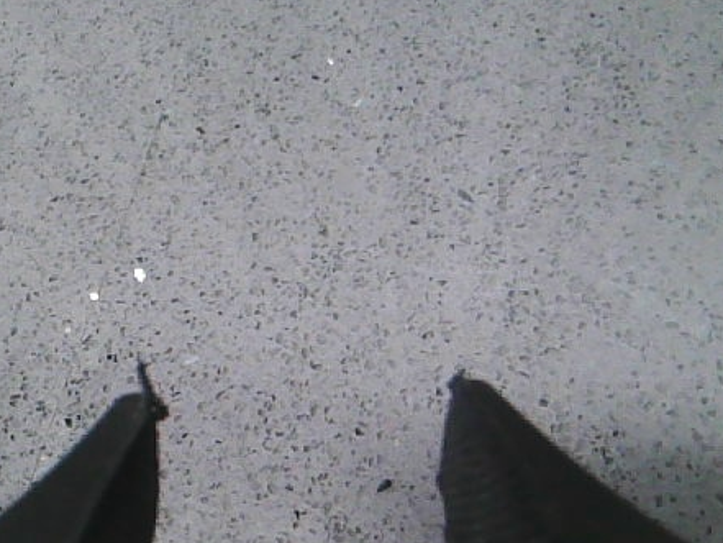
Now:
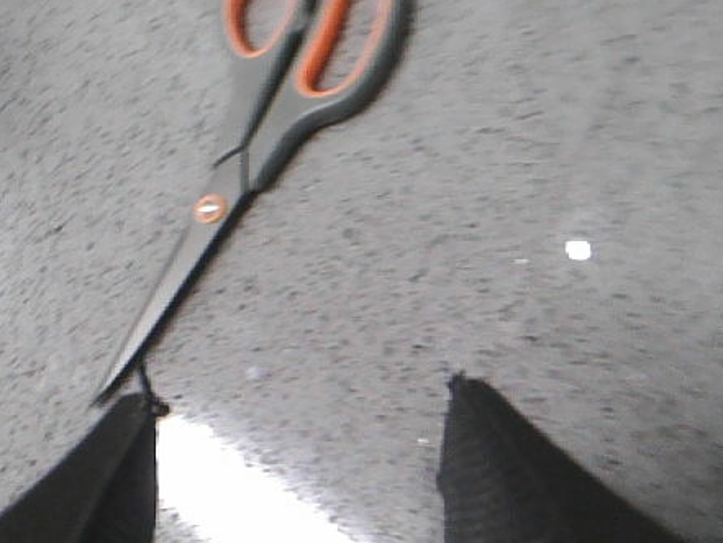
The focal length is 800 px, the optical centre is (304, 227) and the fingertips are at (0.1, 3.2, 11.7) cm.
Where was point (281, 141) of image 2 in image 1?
out of view
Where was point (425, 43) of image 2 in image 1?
[0, 140]
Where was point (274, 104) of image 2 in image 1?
out of view
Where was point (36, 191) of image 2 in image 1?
out of view
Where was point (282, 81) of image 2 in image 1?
out of view
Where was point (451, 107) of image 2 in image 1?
[26, 187]
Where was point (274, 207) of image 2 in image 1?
out of view
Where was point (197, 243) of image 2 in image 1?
out of view
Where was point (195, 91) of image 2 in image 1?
out of view
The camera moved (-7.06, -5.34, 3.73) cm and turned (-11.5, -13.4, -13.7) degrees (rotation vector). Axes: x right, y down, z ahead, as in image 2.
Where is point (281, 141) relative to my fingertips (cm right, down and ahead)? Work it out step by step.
Match in image 1: out of view, so can't triangulate
Depth by eye ≈ 28.5 cm
Right of the camera = (x - centre x) × depth / focal length = (281 - 304) × 28.5 / 800 = -0.8 cm
Down from the camera = (y - centre y) × depth / focal length = (141 - 227) × 28.5 / 800 = -3.1 cm
Offset = (right, down, depth) - fingertips = (-0.8, -3.1, 28.5) - (0.1, 3.2, 11.7) = (-0.9, -6.3, 16.8) cm
If I closed now, would that point be between the fingertips? no
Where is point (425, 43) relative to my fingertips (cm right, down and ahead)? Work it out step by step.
Match in image 1: (0, 140)
Lens distortion: small
With the camera's turn undone = (0, 140) rotated by (11.5, 13.4, 13.7) degrees = (237, -66)
Parallax in x = 237 - 425 = -188 px
Pixels from centre = 237 - 304 = -67 px
Depth = (focal length × move right - pixels from centre × move ahead) / parallax = (800 × (-7.06) - (-67) × 3.73) / (-188) = (-5648 - (-249.91)) / (-188) = -5398.09 / (-188) = 28.7 cm
Right of the camera = (x - centre x) × depth / focal length = (425 - 304) × 28.7 / 800 = 4.3 cm
Down from the camera = (y - centre y) × depth / focal length = (43 - 227) × 28.7 / 800 = -6.6 cm
Offset = (right, down, depth) - fingertips = (4.3, -6.6, 28.7) - (0.1, 3.2, 11.7) = (4.2, -9.8, 17.0) cm
If I closed now, would that point be between the fingertips? no
